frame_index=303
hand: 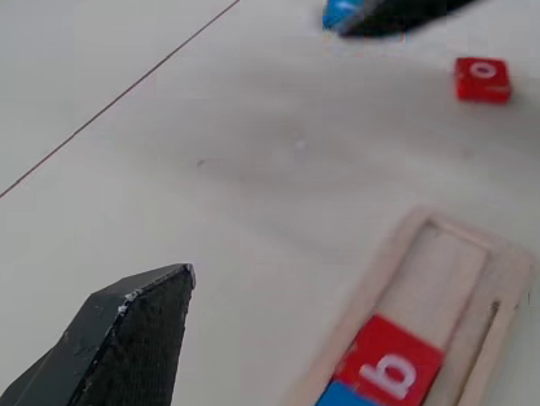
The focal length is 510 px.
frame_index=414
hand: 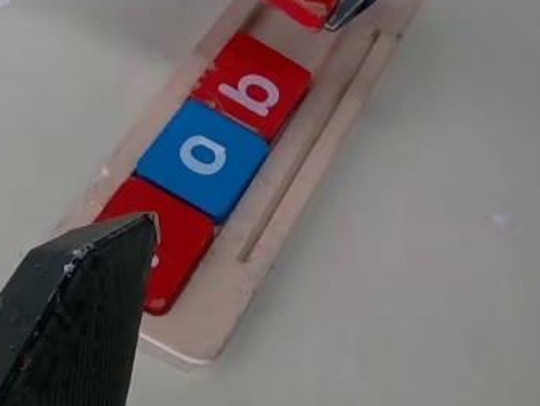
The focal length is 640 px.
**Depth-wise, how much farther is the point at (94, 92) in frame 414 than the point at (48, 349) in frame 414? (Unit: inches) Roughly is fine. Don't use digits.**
Five inches.

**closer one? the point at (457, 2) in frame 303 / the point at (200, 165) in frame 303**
The point at (457, 2) in frame 303.

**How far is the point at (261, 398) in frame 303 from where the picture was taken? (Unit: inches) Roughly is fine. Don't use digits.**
Seven inches.

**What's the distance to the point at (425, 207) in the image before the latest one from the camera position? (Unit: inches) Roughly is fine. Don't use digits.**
Nine inches.

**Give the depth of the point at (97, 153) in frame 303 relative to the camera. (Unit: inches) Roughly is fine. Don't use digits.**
Ten inches.

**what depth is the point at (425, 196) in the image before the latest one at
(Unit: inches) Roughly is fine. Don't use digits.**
Nine inches.

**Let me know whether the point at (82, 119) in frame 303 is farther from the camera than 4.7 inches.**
Yes.

